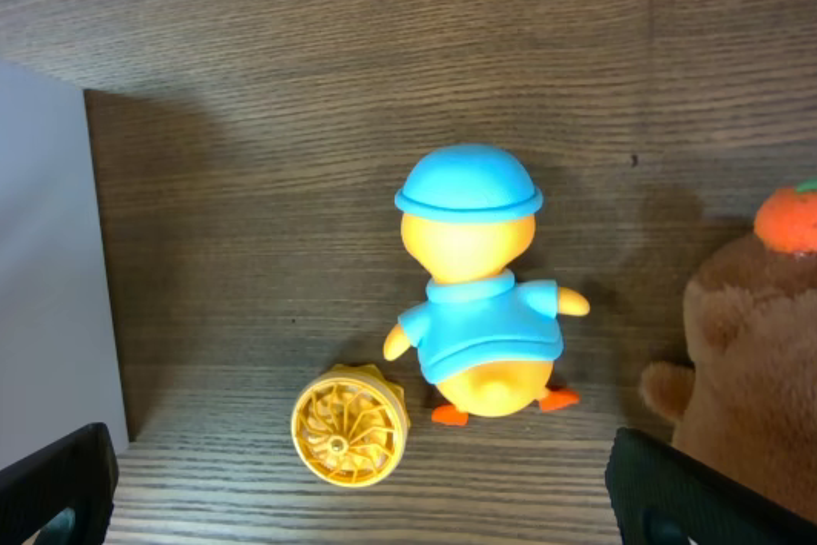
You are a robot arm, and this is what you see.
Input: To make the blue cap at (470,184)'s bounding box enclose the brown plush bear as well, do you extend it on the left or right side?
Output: Right
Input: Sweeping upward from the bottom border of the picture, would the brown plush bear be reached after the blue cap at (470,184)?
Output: No
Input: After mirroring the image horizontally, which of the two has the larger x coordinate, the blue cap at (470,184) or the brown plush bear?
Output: The blue cap
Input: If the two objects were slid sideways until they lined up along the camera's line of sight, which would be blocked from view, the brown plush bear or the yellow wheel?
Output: The yellow wheel
